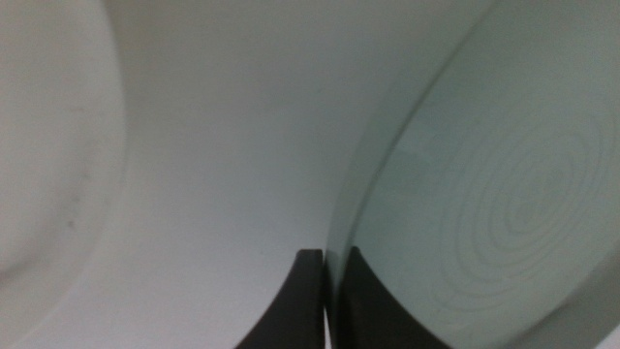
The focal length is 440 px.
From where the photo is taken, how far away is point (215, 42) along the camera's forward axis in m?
0.14

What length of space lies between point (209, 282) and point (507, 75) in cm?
11.9

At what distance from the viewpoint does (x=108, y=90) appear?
0.14 metres

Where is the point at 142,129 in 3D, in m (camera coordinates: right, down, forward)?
(-0.055, -0.015, 0.141)

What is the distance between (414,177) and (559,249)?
84mm

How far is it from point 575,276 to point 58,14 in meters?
0.21

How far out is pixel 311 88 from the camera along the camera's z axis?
0.15 m

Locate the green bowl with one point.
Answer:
(484,195)

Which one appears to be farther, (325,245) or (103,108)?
(325,245)

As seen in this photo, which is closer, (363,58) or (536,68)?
(536,68)

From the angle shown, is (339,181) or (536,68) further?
(339,181)

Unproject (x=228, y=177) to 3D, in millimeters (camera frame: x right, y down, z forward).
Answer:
(-30, 0, 151)

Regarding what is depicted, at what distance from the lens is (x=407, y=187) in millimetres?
124

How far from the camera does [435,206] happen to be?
12.9 centimetres

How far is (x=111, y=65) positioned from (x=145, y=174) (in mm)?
35

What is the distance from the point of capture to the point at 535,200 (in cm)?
14.5

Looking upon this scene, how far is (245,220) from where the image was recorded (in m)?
0.16

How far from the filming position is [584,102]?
0.13 m
